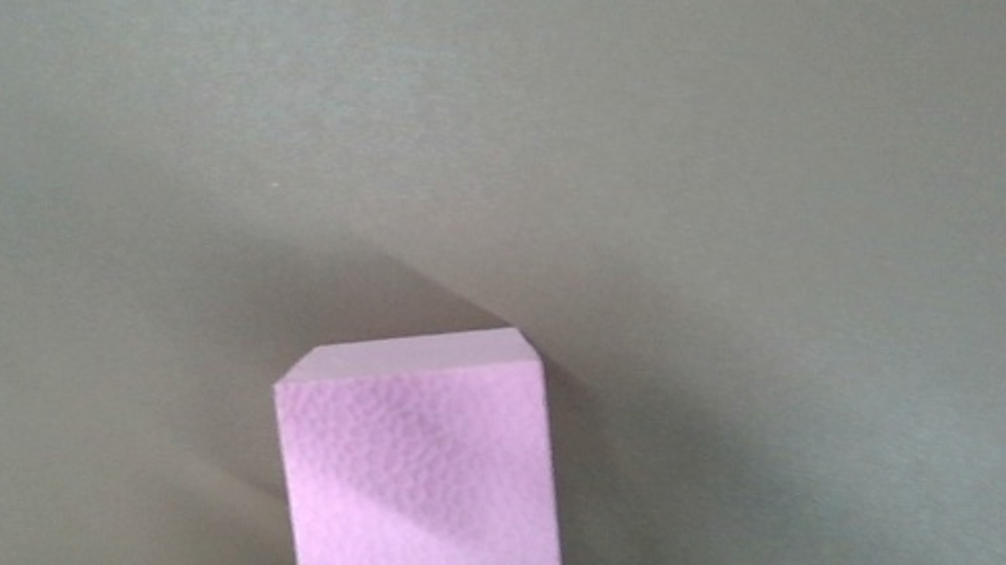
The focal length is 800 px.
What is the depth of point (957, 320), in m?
0.232
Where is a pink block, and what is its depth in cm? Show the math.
Pixel: (417, 462)
Edges: (290, 493), (551, 468)
Span in the image = √((551 - 290)² + (493 - 468)²) = 262 px
Actual span ≈ 6.0 cm
Depth = focal length × actual span / span in the image = 800 × 6.0 / 262 = 18.3 cm
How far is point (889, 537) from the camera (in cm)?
24.1
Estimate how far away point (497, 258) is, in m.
0.236
